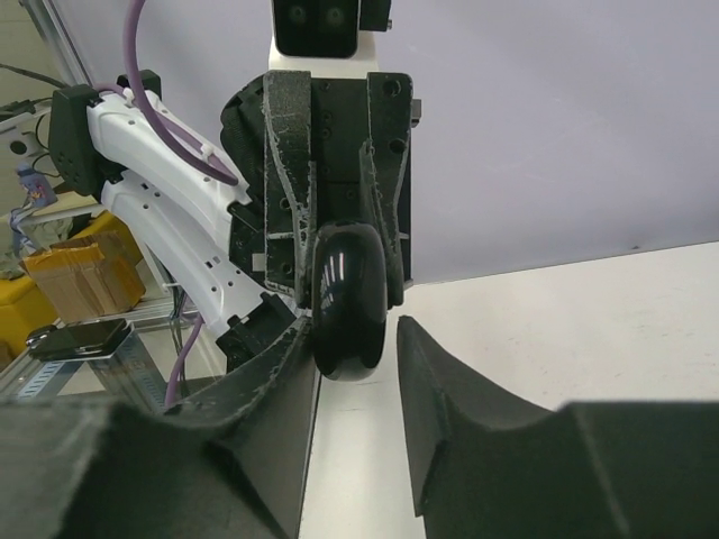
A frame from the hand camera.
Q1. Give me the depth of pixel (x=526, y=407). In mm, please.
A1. 76 mm or so.

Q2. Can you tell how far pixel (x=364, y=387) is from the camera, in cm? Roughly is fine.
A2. 55 cm from the camera.

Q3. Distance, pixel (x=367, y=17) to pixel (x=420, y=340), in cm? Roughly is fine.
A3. Roughly 17 cm in a straight line.

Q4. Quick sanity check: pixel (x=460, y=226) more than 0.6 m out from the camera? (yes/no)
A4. Yes

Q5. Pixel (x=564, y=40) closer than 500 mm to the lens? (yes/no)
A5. No

